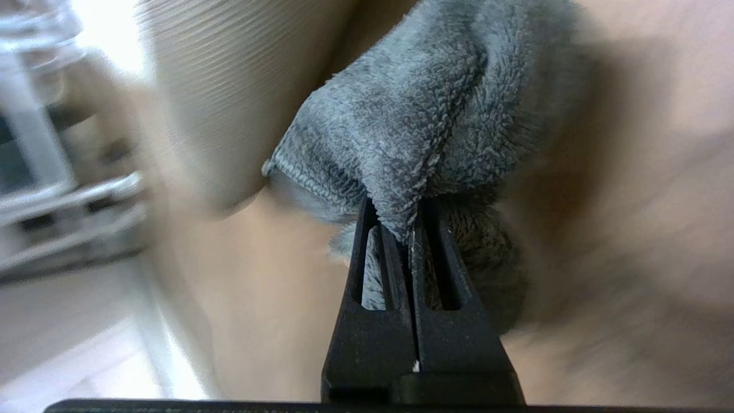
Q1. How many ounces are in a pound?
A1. 16 ounces

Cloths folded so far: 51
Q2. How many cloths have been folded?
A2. 51 cloths

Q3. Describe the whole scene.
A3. A black two-fingered gripper holds a soft grey cloth over a light brown surface. A pale, rounded object stands just behind the cloth at the upper left. The background on the left is bright and blurry, with some whitish shapes.

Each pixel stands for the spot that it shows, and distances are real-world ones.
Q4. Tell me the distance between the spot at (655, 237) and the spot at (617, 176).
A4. 32 millimetres

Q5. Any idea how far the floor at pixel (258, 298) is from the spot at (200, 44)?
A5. 390 millimetres

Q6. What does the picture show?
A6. A black gripper is pinching a fuzzy grey cloth above a light brown surface.

